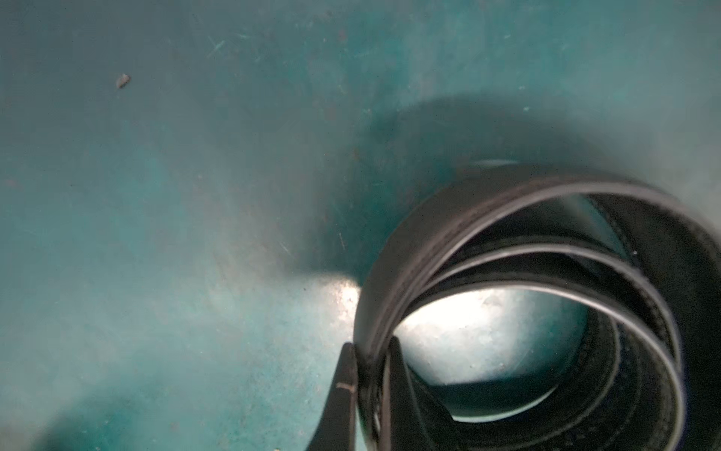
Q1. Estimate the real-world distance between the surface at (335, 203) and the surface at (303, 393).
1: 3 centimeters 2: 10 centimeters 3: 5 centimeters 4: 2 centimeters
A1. 2

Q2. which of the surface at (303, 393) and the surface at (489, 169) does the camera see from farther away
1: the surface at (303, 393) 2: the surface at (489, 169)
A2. 1

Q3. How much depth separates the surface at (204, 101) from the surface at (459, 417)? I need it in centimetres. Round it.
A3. 3 centimeters

